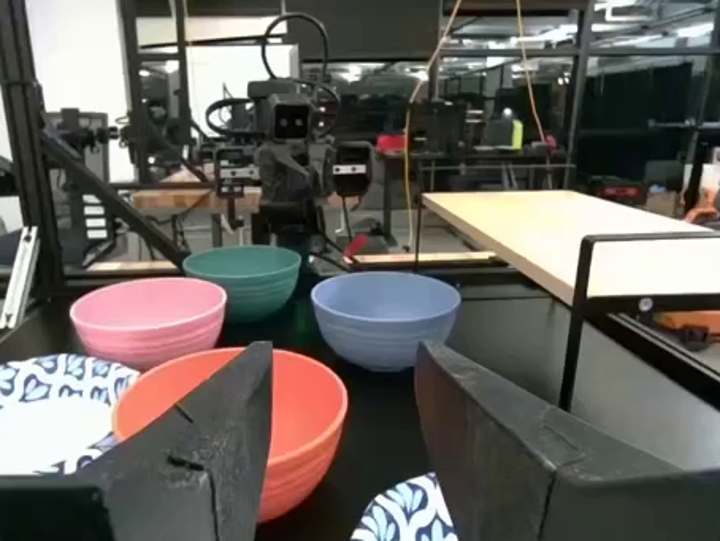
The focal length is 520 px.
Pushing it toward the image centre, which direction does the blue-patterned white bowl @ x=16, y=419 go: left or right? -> right
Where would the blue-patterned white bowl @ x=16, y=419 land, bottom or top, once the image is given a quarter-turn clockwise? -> top
